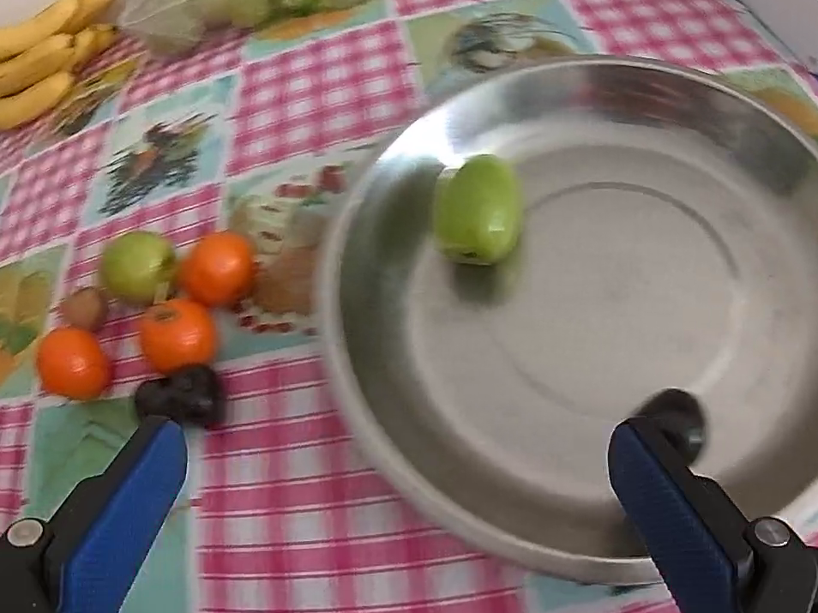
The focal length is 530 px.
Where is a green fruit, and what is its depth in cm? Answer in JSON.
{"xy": [479, 208], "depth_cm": 20.5}
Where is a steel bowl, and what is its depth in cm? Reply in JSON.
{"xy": [694, 247], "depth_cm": 20.4}
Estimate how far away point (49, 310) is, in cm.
28.3
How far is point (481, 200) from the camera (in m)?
0.206
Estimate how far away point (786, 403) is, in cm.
15.5
